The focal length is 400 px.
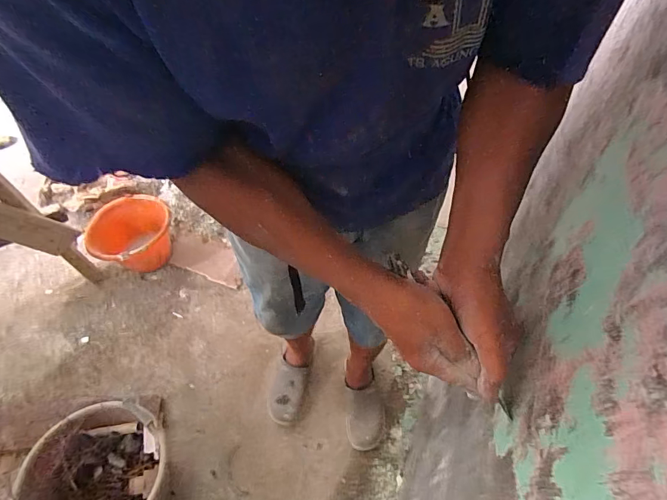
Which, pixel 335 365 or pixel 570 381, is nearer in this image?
pixel 570 381

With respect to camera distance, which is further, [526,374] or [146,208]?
[146,208]

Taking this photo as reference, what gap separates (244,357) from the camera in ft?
3.825

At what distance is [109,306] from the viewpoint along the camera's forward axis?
126.0 centimetres

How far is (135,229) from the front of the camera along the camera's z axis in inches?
51.44

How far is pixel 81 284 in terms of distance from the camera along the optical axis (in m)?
1.309

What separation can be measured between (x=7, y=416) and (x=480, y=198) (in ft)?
4.206

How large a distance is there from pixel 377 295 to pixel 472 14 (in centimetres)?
22.5

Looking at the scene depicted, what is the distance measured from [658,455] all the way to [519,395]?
19.8cm

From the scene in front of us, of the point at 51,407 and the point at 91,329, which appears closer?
the point at 51,407

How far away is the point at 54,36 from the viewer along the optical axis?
0.799ft

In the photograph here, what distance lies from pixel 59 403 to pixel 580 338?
48.74 inches

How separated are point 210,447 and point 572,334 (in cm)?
98.4

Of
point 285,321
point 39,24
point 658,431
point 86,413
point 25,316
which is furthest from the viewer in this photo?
point 25,316

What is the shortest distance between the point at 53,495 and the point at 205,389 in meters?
0.398

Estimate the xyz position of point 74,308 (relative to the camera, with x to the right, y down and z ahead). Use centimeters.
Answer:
(-81.6, 18.5, 125.2)

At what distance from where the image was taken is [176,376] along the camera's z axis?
3.682 feet

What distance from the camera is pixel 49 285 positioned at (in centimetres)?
129.2

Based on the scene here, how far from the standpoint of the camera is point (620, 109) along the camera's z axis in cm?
35.5

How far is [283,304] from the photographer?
708mm

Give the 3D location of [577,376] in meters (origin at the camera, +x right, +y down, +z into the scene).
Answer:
(0.169, 0.088, 0.276)

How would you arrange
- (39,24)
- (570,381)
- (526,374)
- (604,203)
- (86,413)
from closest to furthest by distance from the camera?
(39,24) → (570,381) → (604,203) → (526,374) → (86,413)

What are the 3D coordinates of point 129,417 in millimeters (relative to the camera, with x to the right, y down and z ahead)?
(-464, 380, 900)
